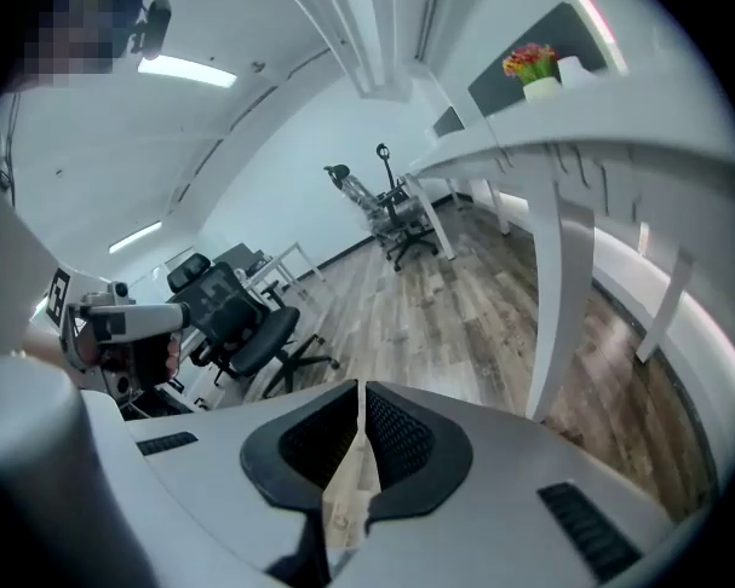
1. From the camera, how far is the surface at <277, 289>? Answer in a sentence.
The image puts the surface at <277, 289> at a depth of 393 cm.
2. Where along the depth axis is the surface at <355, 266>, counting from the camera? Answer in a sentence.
The surface at <355, 266> lies at roughly 255 cm from the camera.
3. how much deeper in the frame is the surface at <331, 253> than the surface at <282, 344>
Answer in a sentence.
The depth of the surface at <331, 253> exceeds that of the surface at <282, 344> by 240 cm.
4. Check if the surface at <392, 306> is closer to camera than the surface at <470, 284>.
Nope.
